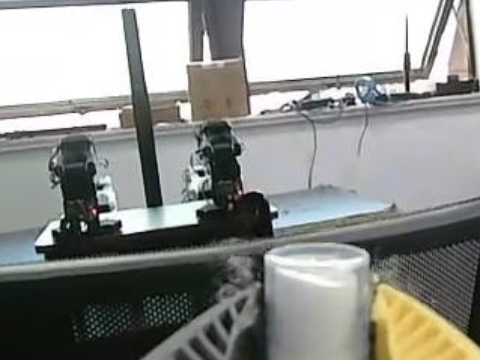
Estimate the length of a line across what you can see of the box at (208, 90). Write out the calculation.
Actual size ≈ 15.8 cm
Edges: (188, 93), (246, 86)
Size in the image = √((246 - 188)² + (93 - 86)²) = 58 px
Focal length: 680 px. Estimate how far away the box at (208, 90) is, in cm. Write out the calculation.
Distance from the camera = focal length · actual size / size in the image = 680 · 15.8 / 58 = 185.2 cm
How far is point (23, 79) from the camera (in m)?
1.81
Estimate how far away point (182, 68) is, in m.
1.93
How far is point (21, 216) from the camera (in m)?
1.75
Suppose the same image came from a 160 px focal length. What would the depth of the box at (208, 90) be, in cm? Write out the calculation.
Distance from the camera = focal length · actual size / size in the image = 160 · 15.8 / 58 = 43.6 cm
